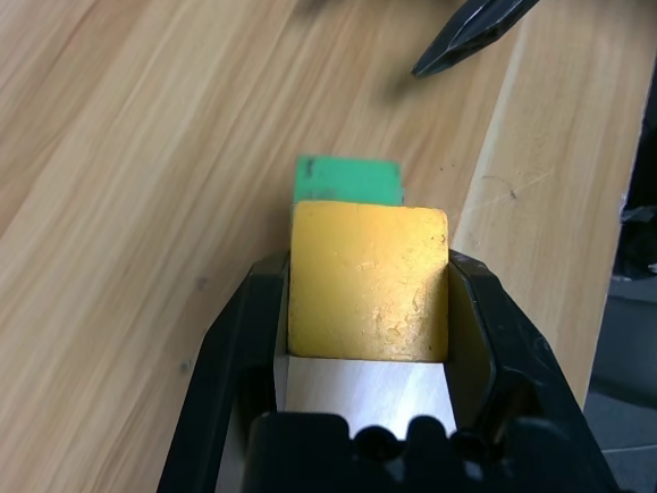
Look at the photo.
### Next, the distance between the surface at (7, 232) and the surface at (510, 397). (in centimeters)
A string stretched from the surface at (7, 232) to the surface at (510, 397) would measure 25.1 centimetres.

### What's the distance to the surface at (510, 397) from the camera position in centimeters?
In camera coordinates, the surface at (510, 397) has a depth of 7.8 centimetres.

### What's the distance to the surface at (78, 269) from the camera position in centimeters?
The surface at (78, 269) has a depth from the camera of 22.8 centimetres.

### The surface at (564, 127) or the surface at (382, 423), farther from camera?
Comparing how far the surface at (564, 127) and the surface at (382, 423) are from the camera, the farther is the surface at (564, 127).

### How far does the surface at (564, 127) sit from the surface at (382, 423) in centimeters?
In the real scene, the surface at (382, 423) and the surface at (564, 127) are separated by 20.1 centimetres, point to point.

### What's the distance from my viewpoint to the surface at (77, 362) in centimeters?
Measured from the camera, the surface at (77, 362) is 21.6 centimetres away.

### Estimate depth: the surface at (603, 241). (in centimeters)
The camera's distance to the surface at (603, 241) comes out to 24.8 centimetres.

